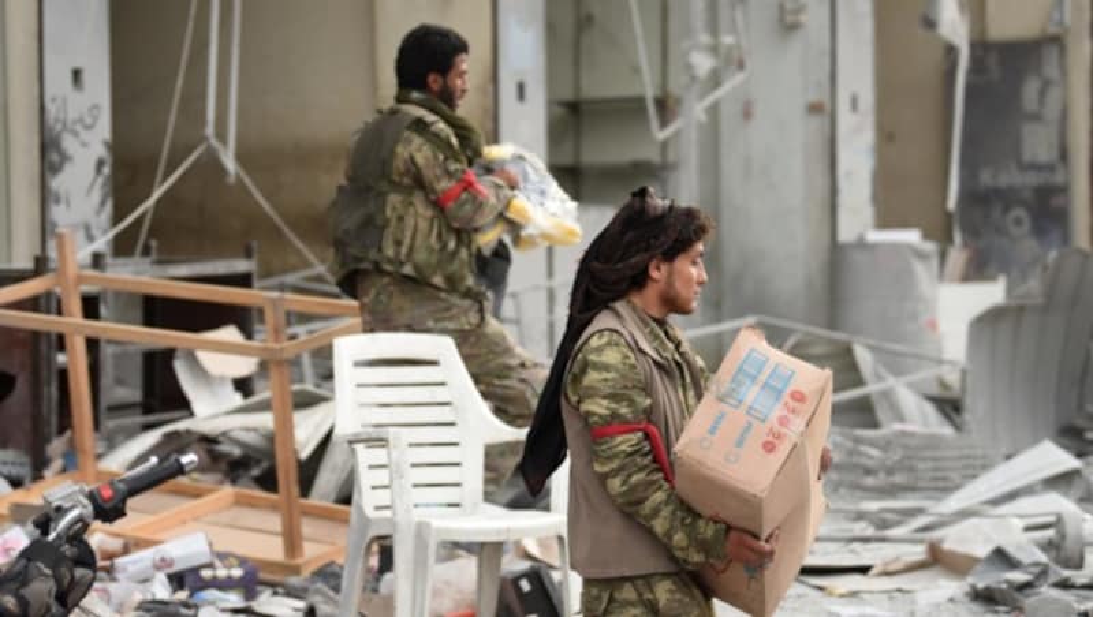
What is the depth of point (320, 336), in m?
13.078
